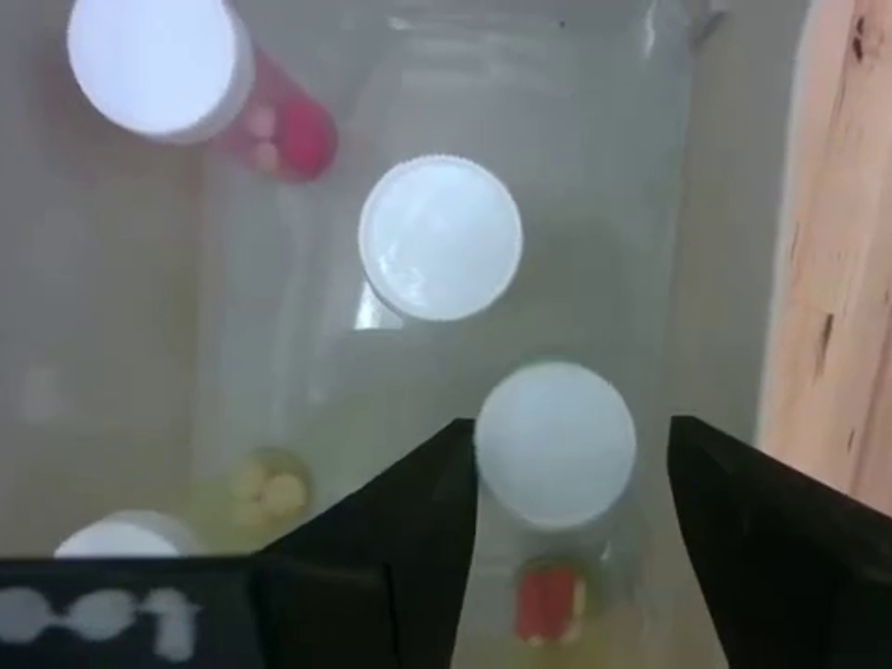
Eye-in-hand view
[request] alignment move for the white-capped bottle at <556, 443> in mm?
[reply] 5 mm to the left, 6 mm up
